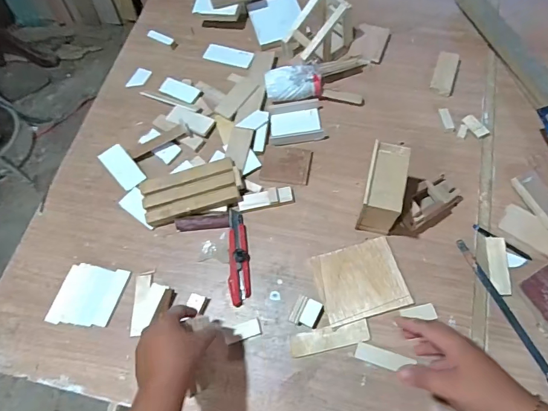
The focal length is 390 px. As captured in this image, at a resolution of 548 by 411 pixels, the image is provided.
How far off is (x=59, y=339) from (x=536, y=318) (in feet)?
2.43

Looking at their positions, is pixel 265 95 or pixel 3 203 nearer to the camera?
pixel 265 95

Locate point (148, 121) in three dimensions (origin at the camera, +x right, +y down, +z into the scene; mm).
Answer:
(-246, -168, 808)

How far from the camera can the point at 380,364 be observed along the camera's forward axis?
577 millimetres

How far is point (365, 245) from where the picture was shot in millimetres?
643

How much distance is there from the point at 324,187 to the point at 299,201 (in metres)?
0.05

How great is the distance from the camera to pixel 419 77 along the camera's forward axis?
774 millimetres

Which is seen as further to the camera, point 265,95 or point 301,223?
point 265,95

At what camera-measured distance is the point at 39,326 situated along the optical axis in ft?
2.21

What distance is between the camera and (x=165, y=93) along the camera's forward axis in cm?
82.8

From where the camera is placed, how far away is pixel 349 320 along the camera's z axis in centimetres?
60.2

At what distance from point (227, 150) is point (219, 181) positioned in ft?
0.26

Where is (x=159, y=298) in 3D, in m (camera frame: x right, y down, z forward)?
(-0.175, 0.144, 0.629)

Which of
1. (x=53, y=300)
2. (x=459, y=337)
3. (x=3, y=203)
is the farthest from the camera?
(x=3, y=203)

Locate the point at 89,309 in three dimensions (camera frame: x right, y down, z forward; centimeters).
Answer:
(-29.5, 16.7, 66.6)

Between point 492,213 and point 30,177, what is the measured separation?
1.76 metres

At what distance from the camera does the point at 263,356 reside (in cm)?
60.7

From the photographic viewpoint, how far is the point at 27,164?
1742mm

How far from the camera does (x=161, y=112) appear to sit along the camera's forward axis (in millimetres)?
811

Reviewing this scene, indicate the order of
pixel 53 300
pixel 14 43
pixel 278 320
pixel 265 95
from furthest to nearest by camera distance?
pixel 14 43
pixel 265 95
pixel 53 300
pixel 278 320

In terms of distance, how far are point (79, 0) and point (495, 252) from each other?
2098 mm

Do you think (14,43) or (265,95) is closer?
(265,95)

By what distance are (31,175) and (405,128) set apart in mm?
1599
